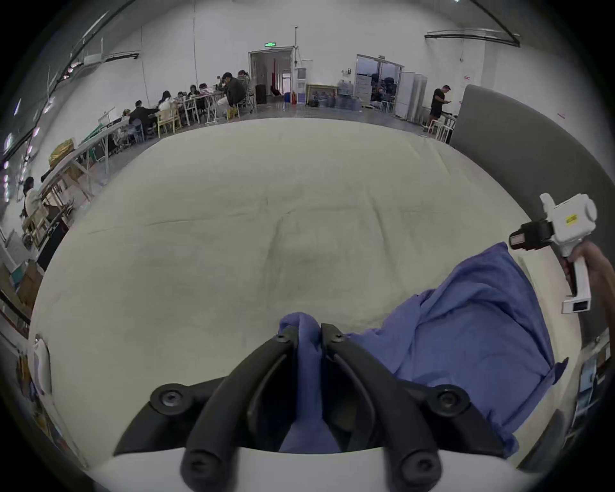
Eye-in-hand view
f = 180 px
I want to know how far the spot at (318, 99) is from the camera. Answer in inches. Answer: 174.5 in
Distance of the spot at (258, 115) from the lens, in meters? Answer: 3.467 m
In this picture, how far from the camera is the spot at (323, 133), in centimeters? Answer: 62.8 cm
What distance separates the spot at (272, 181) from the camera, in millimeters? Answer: 363 mm
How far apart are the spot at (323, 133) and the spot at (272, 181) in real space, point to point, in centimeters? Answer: 42.8 cm
